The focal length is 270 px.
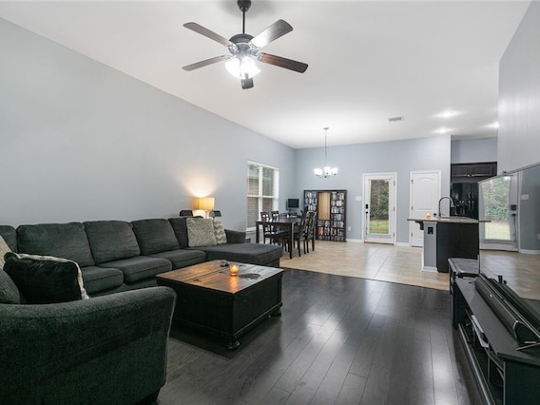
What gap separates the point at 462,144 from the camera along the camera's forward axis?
7917 millimetres

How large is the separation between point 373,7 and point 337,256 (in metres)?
4.77

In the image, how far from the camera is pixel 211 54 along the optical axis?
3324mm

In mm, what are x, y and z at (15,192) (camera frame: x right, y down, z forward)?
(-2708, -107, 2823)

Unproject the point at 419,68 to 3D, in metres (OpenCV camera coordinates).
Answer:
(2.00, -1.79, 3.67)

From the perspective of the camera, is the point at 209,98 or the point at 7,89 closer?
the point at 7,89

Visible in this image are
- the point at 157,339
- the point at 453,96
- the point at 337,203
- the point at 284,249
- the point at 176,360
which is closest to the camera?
the point at 157,339

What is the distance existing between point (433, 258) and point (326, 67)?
3.74 metres

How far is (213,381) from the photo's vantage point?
5.87 ft

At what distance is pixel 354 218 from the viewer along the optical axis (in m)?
8.46

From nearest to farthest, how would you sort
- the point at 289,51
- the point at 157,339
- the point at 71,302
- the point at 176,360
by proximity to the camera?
the point at 71,302 < the point at 157,339 < the point at 176,360 < the point at 289,51

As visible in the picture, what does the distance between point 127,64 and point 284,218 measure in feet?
16.0

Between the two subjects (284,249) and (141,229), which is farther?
(284,249)

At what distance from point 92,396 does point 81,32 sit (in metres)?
3.43

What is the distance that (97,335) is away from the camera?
4.04 feet

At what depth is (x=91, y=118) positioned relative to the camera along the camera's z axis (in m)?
3.47

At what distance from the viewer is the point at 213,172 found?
5.58m

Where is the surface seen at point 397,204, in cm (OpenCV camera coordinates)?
(369, 7, 792)

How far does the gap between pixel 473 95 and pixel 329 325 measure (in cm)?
453

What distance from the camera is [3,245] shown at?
2.17 m

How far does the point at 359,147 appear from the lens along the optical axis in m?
8.40

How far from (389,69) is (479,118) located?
11.5 ft

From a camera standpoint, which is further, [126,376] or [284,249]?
[284,249]
